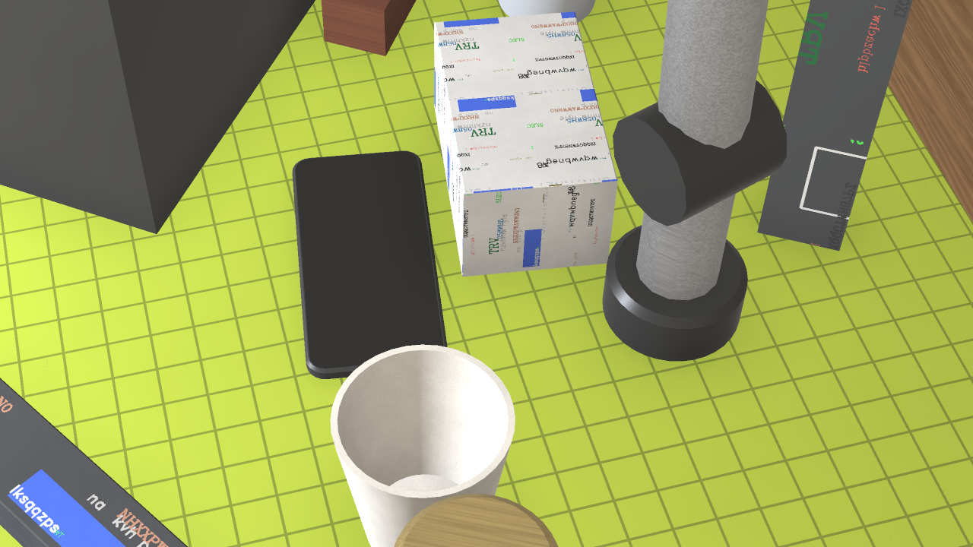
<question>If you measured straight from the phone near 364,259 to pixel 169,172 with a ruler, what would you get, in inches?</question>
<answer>Just about 4.5 in.</answer>
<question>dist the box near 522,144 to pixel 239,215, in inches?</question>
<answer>Roughly 6.5 in in a straight line.</answer>
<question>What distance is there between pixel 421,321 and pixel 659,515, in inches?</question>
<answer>The distance is about 6.2 in.</answer>
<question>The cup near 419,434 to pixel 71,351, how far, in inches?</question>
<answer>Straight line: 7.7 in.</answer>
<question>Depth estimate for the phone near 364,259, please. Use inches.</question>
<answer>Looks like 33.8 in.</answer>
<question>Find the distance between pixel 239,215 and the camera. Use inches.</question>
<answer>Looks like 35.0 in.</answer>
